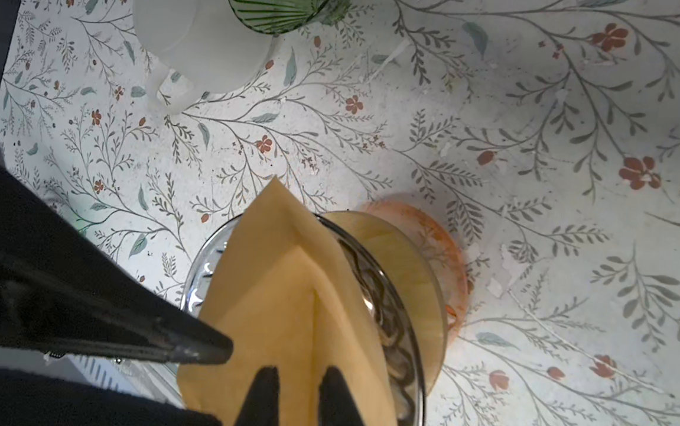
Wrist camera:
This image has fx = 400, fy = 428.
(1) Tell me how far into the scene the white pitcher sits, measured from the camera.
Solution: about 10.5 in
